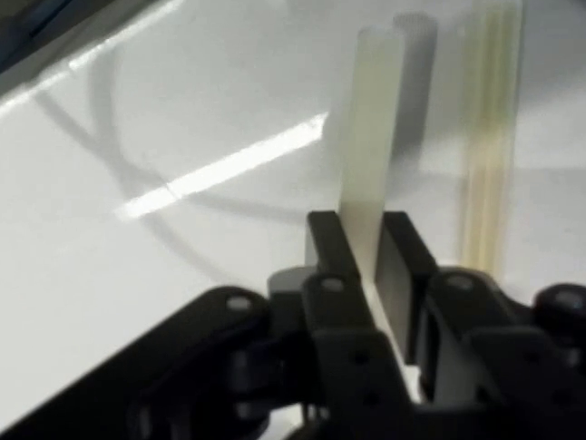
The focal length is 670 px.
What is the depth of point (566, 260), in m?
0.189
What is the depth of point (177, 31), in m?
0.173
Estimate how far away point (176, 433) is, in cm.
10.2
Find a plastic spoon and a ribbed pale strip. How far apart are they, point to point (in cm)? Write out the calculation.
Plastic spoon: pixel (374, 116), depth ~ 16.7 cm
Ribbed pale strip: pixel (490, 134), depth ~ 16.7 cm
Difference across the image ~ 2.9 cm
Depth difference = 16.7 - 16.7 = 0.0 cm
Distance = sqrt(difference across the image**2 + depth difference**2) = sqrt(2.9**2 + 0.0**2) = 2.9 cm
